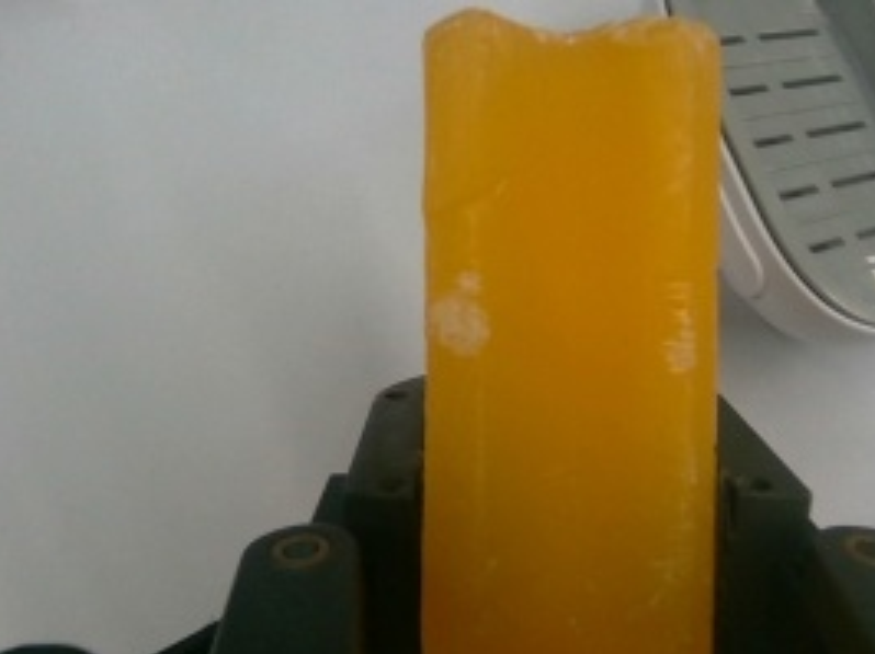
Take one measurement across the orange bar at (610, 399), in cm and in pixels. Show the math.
Physical size: about 3.0 cm
Opposite edges: (430, 399), (716, 400)
Size in pixels = sqrt((716 - 430)^2 + (400 - 399)^2) = 286 px
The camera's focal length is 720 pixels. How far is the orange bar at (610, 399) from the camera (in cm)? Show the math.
Distance from the camera = focal length * physical size / size in pixels = 720 * 3.0 / 286 = 7.6 cm
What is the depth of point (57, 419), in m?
0.21
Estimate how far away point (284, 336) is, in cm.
21.8
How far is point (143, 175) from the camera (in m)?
0.22
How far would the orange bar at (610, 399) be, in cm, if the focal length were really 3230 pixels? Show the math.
Distance from the camera = focal length * physical size / size in pixels = 3230 * 3.0 / 286 = 33.9 cm
